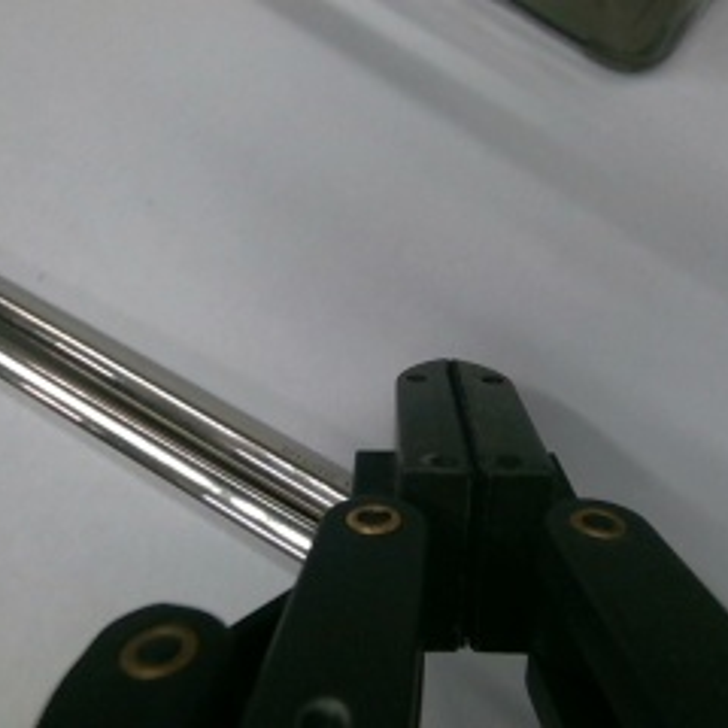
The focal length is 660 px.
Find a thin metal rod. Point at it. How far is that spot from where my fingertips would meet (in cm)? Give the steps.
Where the fingertips would meet: at (433, 402), depth ≈ 11.2 cm
Thin metal rod: at (268, 483), depth ≈ 9.3 cm
Ahead = object depth - fingertip depth = 9.3 - 11.2 = -1.9 cm
Right of the fingertips ≈ -2.5 cm
Down from the fingertips ≈ 1.0 cm
Total distance = √(ahead² + right² + down²) = √((-1.9)² + (-2.5)² + 1.0²) = 3.3 cm
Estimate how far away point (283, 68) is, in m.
0.133
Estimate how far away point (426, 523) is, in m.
0.067
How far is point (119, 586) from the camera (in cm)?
10.5
